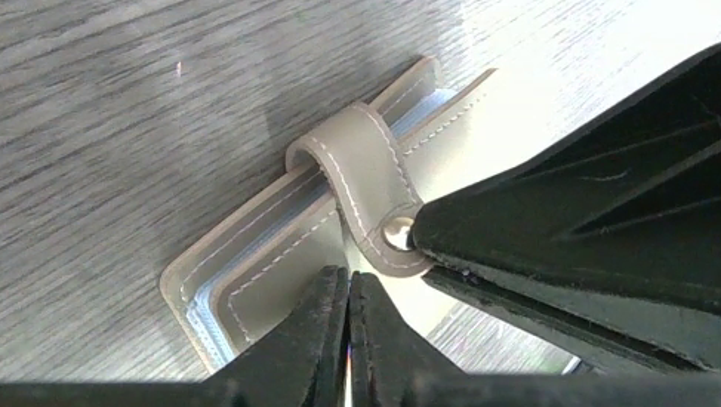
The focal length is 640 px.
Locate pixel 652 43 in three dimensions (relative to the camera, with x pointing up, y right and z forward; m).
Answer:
(0.085, 0.156, 0.341)

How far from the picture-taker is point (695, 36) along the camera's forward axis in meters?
0.40

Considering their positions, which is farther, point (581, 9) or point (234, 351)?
point (581, 9)

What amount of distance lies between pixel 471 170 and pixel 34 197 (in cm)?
11.2

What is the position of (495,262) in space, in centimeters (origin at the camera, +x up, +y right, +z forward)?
(-1.1, 2.6, 12.4)

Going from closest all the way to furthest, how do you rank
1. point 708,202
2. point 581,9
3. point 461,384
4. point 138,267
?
point 461,384, point 708,202, point 138,267, point 581,9

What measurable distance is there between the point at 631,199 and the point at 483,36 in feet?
0.36

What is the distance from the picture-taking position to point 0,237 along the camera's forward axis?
0.359 feet

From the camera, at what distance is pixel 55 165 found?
0.372 ft

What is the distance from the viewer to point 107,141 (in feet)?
0.39

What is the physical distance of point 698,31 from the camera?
0.40 metres

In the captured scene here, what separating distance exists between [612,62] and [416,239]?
8.33 inches

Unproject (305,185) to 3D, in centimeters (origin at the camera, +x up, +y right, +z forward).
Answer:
(0.4, -1.3, 15.3)

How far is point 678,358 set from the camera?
0.10 metres

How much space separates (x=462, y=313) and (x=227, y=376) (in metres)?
0.19

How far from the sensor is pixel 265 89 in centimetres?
14.5

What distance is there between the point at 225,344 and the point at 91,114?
5.4cm

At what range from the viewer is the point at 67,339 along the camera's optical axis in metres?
0.12

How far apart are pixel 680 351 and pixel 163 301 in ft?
0.34

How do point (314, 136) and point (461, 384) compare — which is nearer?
point (461, 384)

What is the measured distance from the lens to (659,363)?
0.354 feet

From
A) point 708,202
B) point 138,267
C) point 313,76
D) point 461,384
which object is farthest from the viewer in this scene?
point 313,76

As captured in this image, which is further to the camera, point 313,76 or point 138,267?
point 313,76
